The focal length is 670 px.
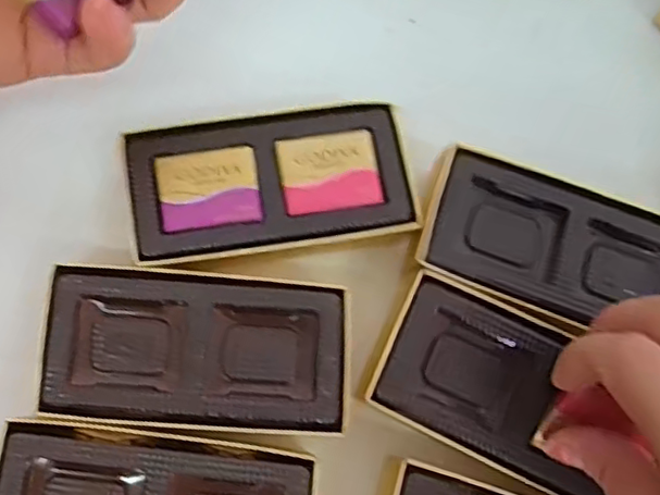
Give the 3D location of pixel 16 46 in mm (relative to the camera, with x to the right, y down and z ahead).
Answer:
(-107, -69, 217)

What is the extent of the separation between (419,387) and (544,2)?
0.661ft

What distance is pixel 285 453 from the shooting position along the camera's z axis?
0.246m

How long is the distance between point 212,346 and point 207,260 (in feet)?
0.109

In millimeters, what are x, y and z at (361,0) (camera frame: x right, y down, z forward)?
(15, -120, 327)

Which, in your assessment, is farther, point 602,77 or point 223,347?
point 602,77

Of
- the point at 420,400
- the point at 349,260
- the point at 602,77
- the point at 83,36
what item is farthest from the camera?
the point at 602,77

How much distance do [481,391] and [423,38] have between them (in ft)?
0.551

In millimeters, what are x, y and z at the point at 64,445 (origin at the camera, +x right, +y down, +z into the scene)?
(-96, 72, 233)

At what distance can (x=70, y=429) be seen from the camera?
9.27 inches

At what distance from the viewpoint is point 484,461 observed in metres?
0.262

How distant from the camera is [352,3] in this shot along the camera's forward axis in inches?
12.85

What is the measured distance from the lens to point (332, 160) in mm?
271

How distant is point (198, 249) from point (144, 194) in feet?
0.101

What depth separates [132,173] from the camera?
0.257 m

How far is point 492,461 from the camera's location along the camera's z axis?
262 millimetres

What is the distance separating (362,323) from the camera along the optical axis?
29.2 centimetres

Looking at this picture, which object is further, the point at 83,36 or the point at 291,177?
the point at 291,177

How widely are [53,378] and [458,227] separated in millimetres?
169

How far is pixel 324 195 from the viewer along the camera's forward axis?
26.9cm

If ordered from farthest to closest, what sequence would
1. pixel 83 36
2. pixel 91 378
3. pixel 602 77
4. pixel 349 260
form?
pixel 602 77 > pixel 349 260 > pixel 91 378 > pixel 83 36

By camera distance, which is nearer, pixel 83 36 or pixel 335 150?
pixel 83 36

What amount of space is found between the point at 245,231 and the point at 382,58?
11.9 cm
